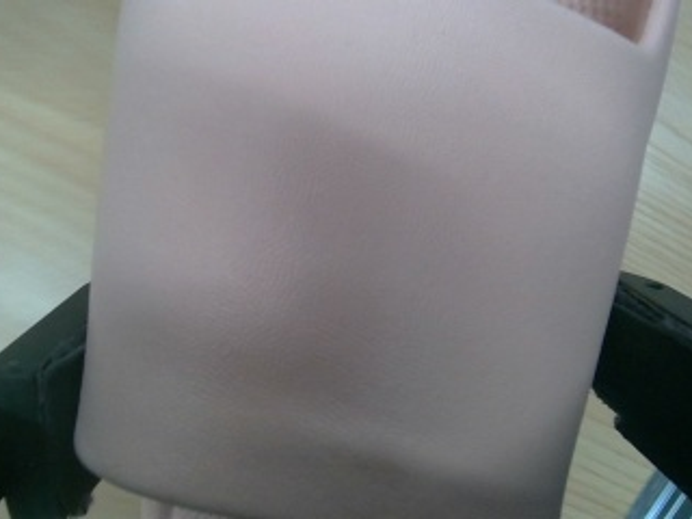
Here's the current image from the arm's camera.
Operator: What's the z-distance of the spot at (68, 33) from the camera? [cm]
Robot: 16.7 centimeters
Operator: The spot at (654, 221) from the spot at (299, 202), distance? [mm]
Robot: 193 millimeters
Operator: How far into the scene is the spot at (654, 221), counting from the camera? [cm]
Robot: 19.8 centimeters
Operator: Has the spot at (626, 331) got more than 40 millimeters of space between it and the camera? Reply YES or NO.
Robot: YES
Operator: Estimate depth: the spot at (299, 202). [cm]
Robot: 5.8 centimeters
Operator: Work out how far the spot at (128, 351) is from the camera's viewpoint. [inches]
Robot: 2.4 inches
